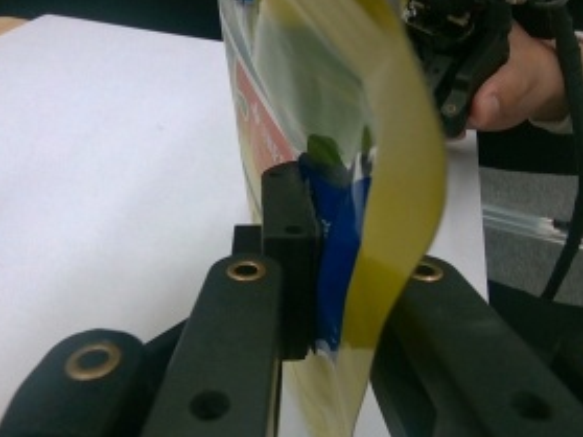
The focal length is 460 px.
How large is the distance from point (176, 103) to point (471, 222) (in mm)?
271

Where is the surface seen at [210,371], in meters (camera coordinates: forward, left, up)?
(0.057, 0.010, -0.019)

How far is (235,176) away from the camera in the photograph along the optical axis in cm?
33.3

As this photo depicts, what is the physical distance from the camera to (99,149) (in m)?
0.348

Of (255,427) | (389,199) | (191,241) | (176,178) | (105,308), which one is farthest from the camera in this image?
(176,178)

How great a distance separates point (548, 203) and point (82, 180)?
4.845 ft

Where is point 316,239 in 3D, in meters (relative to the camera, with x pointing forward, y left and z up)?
(0.086, -0.005, -0.004)

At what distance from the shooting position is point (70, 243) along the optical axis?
10.65 inches

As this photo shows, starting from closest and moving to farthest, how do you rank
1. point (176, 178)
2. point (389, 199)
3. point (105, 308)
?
point (389, 199) → point (105, 308) → point (176, 178)

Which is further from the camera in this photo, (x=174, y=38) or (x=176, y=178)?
(x=174, y=38)

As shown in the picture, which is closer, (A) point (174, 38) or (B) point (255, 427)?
(B) point (255, 427)

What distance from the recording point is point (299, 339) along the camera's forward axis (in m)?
0.090

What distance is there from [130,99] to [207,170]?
0.451ft

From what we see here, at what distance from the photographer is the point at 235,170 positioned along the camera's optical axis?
1.113 feet

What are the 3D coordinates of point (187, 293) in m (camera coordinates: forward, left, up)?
(0.248, 0.058, -0.041)

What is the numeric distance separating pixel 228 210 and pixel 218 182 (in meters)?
0.031

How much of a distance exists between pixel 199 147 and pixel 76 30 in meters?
0.311

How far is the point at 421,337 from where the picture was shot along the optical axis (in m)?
0.067

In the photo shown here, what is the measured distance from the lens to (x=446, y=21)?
0.840 feet

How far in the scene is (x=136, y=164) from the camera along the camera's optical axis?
1.106 feet

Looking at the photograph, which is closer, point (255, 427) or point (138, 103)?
point (255, 427)

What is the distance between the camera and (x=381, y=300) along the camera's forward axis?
74mm

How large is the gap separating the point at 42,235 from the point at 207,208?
0.337 ft
